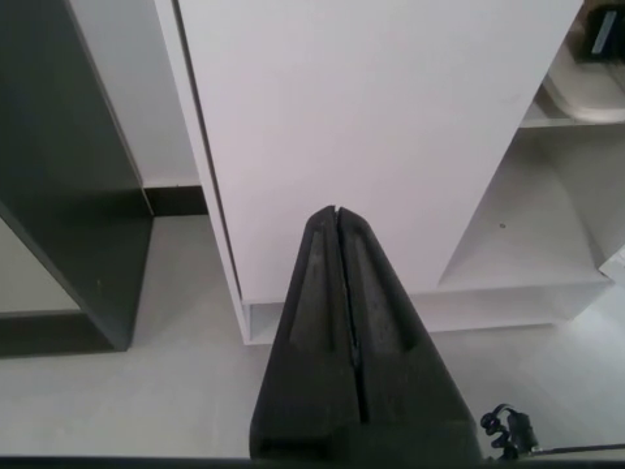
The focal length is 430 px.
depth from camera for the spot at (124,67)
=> 54.3 cm
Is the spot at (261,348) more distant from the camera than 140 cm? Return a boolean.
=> false
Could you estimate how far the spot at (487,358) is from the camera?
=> 62.0 cm
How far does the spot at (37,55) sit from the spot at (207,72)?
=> 26.1 cm
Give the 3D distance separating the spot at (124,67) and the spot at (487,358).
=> 64.5 cm
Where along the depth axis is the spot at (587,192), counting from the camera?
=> 56.0 cm
